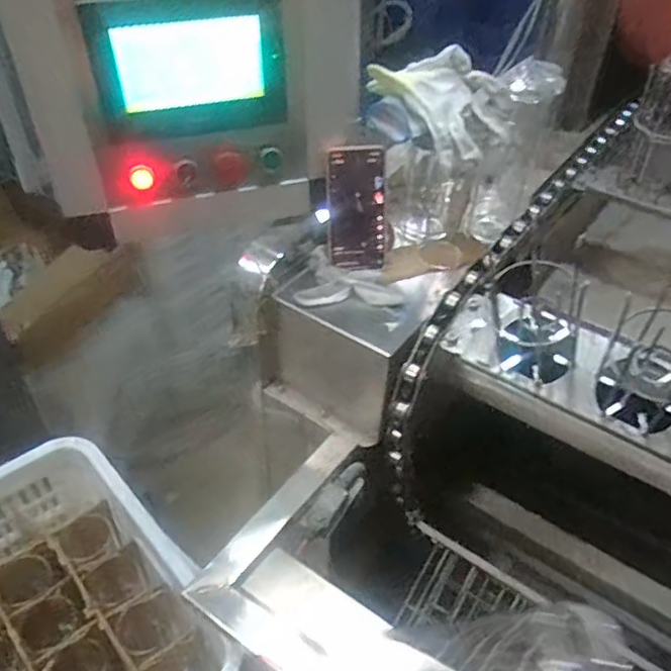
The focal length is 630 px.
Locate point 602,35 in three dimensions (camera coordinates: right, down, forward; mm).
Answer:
(467, -523, 1104)

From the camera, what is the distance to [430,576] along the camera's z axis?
3.149 ft

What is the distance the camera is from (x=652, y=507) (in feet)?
3.815

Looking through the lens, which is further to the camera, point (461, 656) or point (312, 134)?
point (461, 656)

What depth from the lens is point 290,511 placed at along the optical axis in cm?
77.9

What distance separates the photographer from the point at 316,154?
0.815 m

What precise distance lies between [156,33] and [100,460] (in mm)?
545

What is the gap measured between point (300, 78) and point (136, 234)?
1190mm

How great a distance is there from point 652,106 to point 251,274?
0.615 m

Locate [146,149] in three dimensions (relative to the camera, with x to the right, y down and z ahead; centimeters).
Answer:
(-22.4, -22.0, 74.6)

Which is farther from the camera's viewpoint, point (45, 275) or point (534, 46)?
point (45, 275)

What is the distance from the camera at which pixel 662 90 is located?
872 mm

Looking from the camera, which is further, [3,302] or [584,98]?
[3,302]

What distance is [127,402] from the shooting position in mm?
1747

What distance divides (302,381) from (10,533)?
18.16 inches

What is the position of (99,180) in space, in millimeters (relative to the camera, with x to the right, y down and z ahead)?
(-278, -183, 746)

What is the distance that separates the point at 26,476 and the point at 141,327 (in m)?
0.996

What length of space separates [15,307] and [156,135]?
135.6cm

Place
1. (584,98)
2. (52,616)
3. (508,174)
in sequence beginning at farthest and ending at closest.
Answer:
(584,98) → (508,174) → (52,616)

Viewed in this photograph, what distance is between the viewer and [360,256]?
2.800ft

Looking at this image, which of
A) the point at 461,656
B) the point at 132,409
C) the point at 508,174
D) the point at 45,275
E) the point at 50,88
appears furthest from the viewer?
the point at 45,275

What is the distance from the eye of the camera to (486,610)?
930 millimetres

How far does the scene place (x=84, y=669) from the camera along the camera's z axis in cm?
71.7
